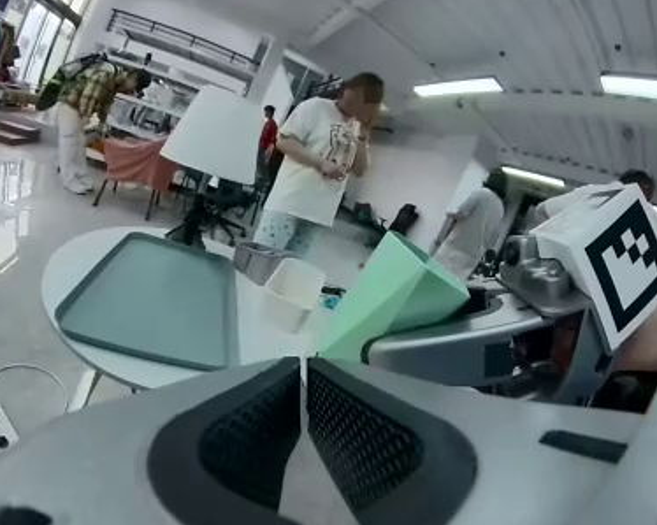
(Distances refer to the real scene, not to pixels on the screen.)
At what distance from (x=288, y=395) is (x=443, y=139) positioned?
5.657m

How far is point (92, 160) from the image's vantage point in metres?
2.460

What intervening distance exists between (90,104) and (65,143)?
47.5cm

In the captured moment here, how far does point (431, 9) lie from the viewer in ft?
5.886

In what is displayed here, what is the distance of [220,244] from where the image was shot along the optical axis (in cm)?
67.5

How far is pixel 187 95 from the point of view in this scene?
2657 mm

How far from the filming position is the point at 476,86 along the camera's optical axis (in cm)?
223.5

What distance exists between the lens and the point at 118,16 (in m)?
2.475

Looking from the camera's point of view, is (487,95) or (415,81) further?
(415,81)

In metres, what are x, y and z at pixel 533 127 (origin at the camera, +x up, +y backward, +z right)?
(1.833, -3.038, 2.988)

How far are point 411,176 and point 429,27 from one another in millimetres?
3204

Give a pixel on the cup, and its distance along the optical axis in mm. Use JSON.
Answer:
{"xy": [390, 297], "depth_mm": 146}

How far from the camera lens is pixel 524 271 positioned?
0.513ft

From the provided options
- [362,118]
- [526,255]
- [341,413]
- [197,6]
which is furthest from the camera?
[197,6]

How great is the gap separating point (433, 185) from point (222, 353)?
5252mm

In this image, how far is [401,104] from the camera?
4.083 meters

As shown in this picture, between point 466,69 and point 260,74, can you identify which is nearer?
point 466,69

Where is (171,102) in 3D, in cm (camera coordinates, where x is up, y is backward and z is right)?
(198.6, -261.7, -195.9)
